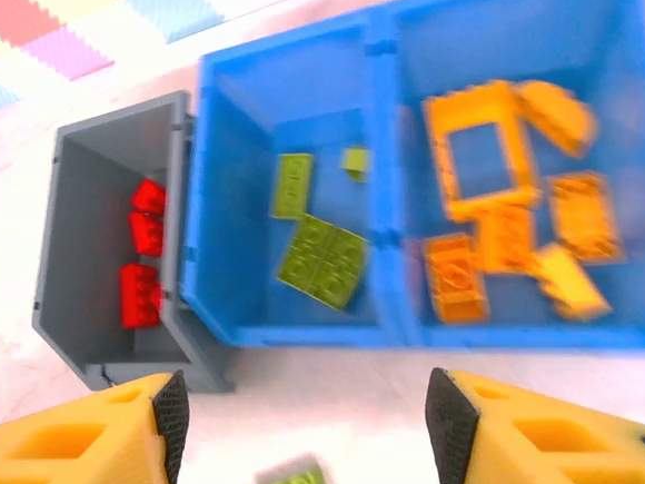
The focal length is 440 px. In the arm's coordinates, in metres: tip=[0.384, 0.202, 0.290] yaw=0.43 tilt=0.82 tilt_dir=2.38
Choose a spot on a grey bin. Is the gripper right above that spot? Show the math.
Grey bin: pixel (88, 238)
Where the gripper would land: (441, 367)
Gap right in the picture: about -0.310 m
Gap up in the picture: about 0.122 m
Picture right, in the arm's axes = (cos(yaw), sin(yaw)) = (cos(0.43), sin(0.43)) = (0.909, 0.417)
Picture up, in the arm's axes = (-sin(yaw), cos(yaw)) = (-0.417, 0.909)
Move = gap right * picture right + gap up * picture up = -0.310 * (0.909, 0.417) + 0.122 * (-0.417, 0.909) = (-0.333, -0.018) m
Target = tip + move = (0.384, 0.202) + (-0.333, -0.018) = (0.051, 0.184) m
Distance to move = sqrt((-0.333)^2 + (-0.018)^2) = 0.333 m
Lined up (within 0.02 m)? 0.333 >= 0.02, so no
